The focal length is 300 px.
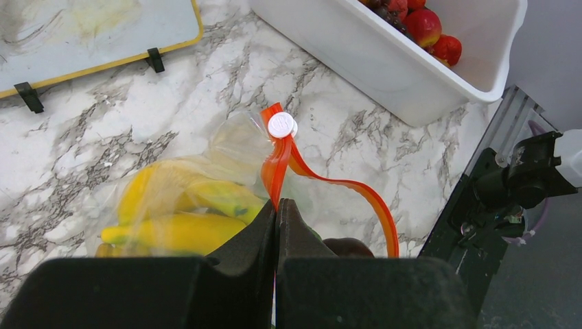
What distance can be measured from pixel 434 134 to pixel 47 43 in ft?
1.917

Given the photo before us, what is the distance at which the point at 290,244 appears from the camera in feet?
0.288

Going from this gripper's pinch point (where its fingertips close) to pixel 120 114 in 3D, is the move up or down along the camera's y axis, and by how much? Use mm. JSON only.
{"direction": "up", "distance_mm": 89}

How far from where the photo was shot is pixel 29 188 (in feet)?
1.075

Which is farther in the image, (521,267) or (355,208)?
(521,267)

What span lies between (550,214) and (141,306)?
0.737 meters

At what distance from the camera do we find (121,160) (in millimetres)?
367

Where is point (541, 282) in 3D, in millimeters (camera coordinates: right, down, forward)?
(421, 194, 501)

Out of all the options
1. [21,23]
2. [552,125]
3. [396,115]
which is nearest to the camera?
[21,23]

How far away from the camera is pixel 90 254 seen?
32.5 cm

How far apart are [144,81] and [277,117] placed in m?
0.326

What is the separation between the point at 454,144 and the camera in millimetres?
551

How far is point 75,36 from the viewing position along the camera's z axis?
347 millimetres

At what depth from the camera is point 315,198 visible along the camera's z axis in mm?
430

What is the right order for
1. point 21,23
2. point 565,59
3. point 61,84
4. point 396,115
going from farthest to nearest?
point 565,59
point 396,115
point 61,84
point 21,23

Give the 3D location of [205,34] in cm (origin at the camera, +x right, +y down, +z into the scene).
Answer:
(-13.9, -21.1, 46.6)

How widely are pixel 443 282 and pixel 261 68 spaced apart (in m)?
0.482

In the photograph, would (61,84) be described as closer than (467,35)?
Yes

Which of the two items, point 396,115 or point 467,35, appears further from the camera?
point 467,35

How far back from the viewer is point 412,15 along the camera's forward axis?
0.551 meters

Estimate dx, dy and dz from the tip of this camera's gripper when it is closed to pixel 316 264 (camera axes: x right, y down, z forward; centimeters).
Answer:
(1.0, -0.8, -11.6)

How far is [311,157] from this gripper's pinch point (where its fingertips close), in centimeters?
30.5

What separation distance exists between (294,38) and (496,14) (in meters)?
0.375

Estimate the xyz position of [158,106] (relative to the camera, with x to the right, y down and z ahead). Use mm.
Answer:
(-184, -84, 405)

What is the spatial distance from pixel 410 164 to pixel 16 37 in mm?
549

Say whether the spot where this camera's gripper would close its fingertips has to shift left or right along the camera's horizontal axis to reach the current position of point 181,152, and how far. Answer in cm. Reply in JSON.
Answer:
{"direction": "left", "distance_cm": 14.1}

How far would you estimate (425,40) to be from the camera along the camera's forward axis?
21.54 inches
